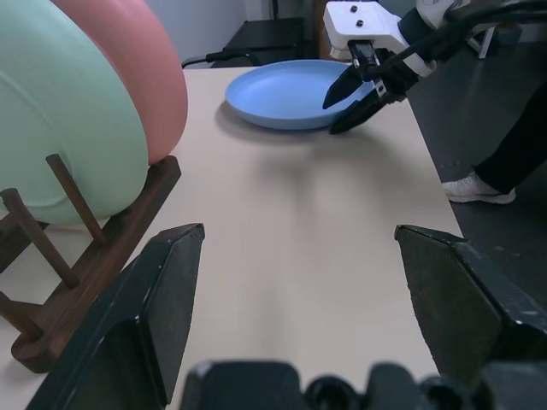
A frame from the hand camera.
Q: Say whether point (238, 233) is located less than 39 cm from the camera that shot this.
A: yep
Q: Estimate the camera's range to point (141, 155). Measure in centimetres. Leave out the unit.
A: 22.3
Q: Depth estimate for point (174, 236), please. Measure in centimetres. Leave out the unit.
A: 8.2
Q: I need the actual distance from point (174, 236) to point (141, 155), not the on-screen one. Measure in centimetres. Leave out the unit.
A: 16.0
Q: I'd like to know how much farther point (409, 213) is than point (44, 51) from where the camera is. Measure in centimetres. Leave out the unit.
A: 10.5
